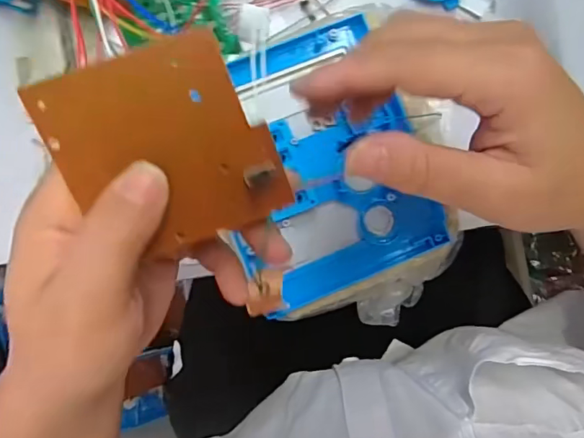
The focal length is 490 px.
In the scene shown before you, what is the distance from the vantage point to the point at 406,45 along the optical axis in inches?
6.46

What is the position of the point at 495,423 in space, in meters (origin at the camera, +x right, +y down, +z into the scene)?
(0.105, 0.104, 0.255)

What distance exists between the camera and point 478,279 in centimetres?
43.9

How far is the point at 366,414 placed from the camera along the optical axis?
11.12 inches

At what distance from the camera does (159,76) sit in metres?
0.17

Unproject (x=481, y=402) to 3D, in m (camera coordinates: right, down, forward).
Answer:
(0.106, 0.102, 0.276)

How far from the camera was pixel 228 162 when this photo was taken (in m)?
0.19

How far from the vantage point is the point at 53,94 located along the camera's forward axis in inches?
6.91

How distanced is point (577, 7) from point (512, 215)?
272mm

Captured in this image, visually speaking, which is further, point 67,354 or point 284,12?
point 284,12

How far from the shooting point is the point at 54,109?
17.8 centimetres

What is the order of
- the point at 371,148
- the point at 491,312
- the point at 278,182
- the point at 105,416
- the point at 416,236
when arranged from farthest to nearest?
1. the point at 491,312
2. the point at 416,236
3. the point at 105,416
4. the point at 278,182
5. the point at 371,148

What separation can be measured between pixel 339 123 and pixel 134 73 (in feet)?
0.57

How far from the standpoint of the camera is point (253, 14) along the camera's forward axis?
0.33 meters

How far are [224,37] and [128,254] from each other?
0.700 ft

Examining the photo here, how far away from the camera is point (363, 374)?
1.021 feet

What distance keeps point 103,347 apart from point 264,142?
0.310 ft

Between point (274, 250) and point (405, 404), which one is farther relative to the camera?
point (405, 404)

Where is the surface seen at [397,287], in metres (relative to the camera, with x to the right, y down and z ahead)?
(0.076, 0.048, 0.352)

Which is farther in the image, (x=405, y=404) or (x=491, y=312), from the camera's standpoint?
(x=491, y=312)

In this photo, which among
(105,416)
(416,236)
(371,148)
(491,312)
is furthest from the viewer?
(491,312)

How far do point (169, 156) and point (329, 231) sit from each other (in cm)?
16.7

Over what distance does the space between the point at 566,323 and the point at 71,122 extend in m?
0.37
